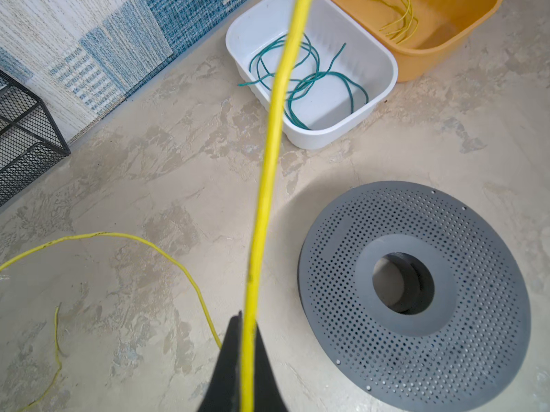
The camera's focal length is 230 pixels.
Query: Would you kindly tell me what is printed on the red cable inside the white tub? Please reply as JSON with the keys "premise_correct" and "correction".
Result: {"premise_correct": false, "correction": "The cable inside the white tub is green, not red, and no printing can be made out on it."}
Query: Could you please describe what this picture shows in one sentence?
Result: A yellow cable runs close to the camera above a mottled beige surface, with a large grey perforated spool, a white tub holding green cable, an orange tub holding yellow cable, a black mesh object and a blue and white patterned textile around it.
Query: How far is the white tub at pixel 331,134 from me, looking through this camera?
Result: 30.8 cm.
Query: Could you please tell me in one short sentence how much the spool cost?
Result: The photo doesn't show what the spool cost, so I can't tell.
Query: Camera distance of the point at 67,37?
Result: 31.9 cm.
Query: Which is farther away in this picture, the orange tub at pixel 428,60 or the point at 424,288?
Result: The orange tub at pixel 428,60.
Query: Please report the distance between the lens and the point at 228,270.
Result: 32.4 cm.
